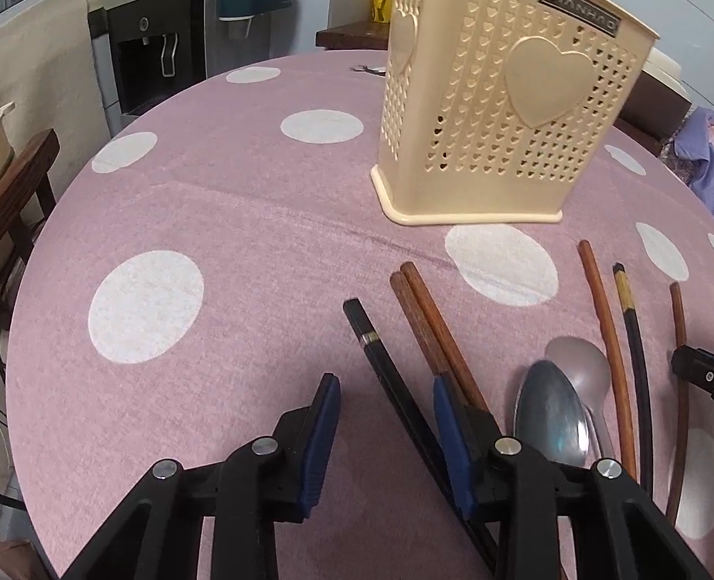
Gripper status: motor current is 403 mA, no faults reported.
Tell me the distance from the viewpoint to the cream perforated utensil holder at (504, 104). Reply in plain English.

The cream perforated utensil holder at (504, 104) lies at roughly 13.6 cm from the camera.

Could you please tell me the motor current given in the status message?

The motor current is 403 mA.

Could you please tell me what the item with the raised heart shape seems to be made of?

It seems to be made of plastic.

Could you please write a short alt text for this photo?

A gripper reaches over chopsticks and spoons on a pink polka-dot tablecloth, with a cream perforated holder behind them.

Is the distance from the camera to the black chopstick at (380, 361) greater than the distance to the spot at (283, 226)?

no

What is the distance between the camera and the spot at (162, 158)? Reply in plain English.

In this image, the depth of the spot at (162, 158) is roughly 22.9 cm.

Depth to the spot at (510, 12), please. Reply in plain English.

The camera depth at the spot at (510, 12) is 9.7 cm.

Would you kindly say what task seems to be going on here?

The gripper seems to be about to pick up a black chopstick, perhaps to tidy the utensils.

